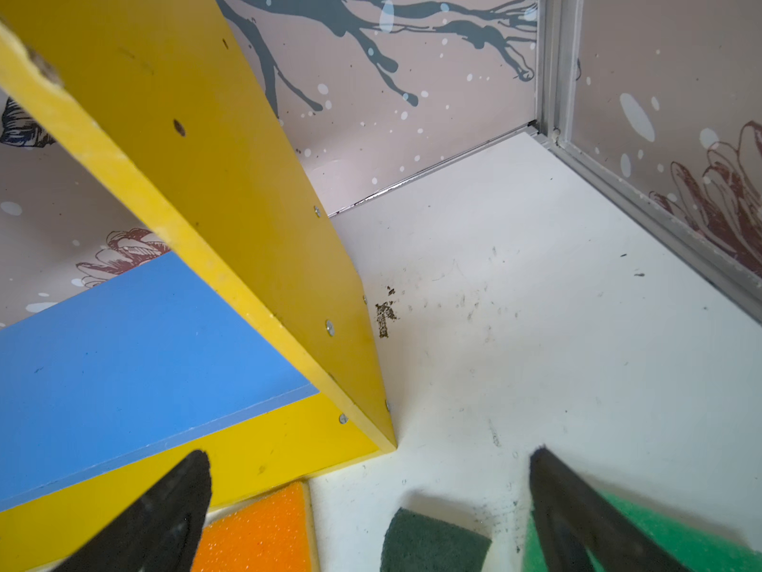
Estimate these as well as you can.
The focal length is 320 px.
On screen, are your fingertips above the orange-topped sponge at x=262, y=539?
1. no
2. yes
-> 2
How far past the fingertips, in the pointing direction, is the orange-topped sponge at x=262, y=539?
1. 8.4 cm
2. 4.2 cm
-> 1
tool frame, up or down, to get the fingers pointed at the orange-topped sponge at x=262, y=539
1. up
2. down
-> 2
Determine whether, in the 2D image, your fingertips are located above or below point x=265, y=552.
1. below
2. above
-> 2
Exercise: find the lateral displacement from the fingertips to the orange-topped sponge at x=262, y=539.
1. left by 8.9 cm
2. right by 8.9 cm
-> 1
